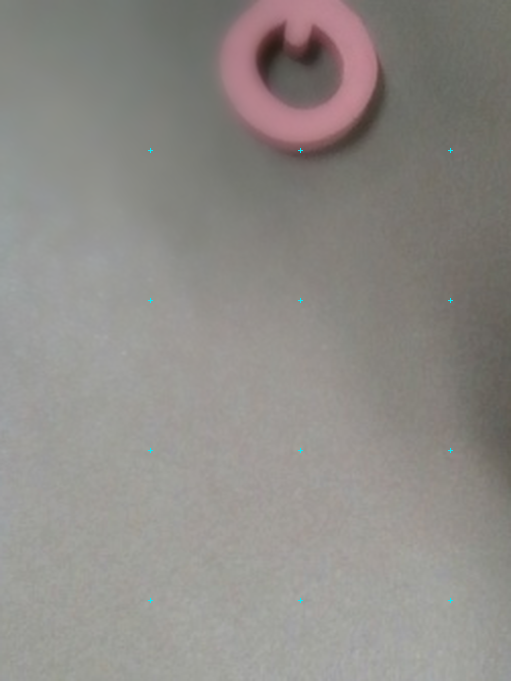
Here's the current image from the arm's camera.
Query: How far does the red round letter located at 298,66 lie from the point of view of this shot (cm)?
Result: 17.4
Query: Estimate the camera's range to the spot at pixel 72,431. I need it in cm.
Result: 17.1
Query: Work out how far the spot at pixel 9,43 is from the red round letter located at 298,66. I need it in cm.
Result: 6.2
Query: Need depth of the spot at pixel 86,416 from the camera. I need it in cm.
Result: 17.1
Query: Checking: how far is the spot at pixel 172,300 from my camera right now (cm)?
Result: 17.2
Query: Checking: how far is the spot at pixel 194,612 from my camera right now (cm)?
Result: 16.7
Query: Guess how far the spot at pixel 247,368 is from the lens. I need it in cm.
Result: 17.1
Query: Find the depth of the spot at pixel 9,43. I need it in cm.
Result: 17.8
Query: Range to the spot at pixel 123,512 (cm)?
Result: 17.0
